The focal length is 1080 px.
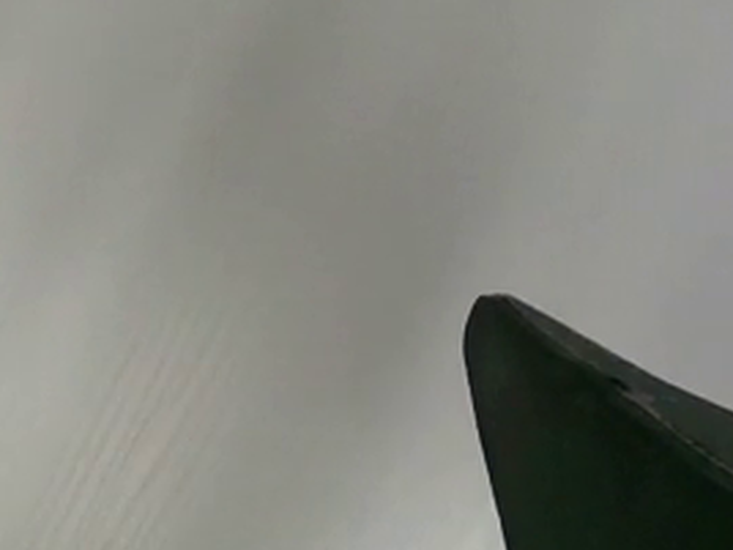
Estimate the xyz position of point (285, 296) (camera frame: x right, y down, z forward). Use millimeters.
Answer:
(-30, 8, 398)

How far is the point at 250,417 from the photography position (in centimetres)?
39.5

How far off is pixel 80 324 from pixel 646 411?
1.045 feet

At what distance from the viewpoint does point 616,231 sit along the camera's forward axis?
39.7 cm

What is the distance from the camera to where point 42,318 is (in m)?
0.40

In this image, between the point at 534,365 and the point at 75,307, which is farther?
the point at 75,307

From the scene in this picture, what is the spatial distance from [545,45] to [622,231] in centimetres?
7.2

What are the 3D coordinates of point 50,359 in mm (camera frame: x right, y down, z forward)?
(-120, 33, 399)

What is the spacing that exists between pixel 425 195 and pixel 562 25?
0.08 meters

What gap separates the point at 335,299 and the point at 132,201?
0.280ft

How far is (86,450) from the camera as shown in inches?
15.60

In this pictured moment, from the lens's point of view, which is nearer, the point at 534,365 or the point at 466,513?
the point at 534,365

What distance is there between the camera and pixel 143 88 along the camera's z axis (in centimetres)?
40.5

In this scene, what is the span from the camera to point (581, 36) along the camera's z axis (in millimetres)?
402

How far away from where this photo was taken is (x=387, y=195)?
1.312 feet

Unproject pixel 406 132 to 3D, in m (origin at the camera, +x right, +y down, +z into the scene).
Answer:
(0.014, -0.053, 0.401)

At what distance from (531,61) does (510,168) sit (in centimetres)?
4.0

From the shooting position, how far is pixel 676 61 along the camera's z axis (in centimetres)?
40.0

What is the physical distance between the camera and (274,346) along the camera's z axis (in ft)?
1.30

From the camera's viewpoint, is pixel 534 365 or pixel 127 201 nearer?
pixel 534 365

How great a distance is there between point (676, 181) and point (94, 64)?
219mm
